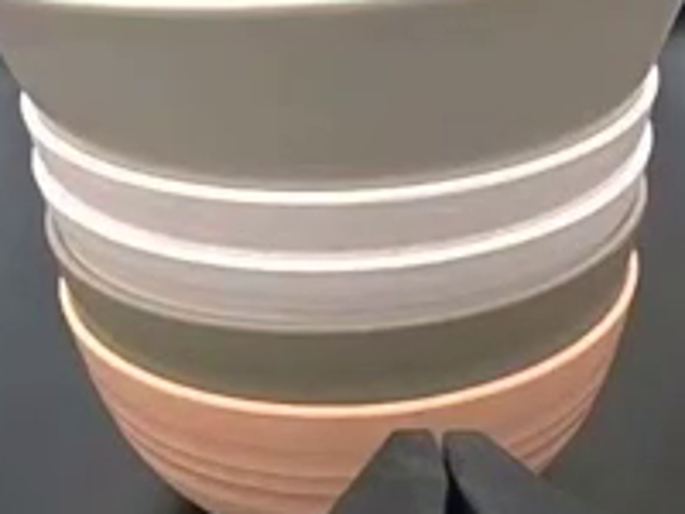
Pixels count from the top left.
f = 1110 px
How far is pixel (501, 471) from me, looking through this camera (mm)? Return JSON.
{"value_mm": 94}

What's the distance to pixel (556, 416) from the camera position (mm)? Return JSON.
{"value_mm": 237}

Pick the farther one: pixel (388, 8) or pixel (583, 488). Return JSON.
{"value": "pixel (583, 488)"}

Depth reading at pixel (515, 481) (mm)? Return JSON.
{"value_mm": 92}

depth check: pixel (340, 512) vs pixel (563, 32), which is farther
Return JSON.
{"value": "pixel (563, 32)"}

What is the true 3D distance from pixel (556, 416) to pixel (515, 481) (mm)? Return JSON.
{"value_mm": 149}

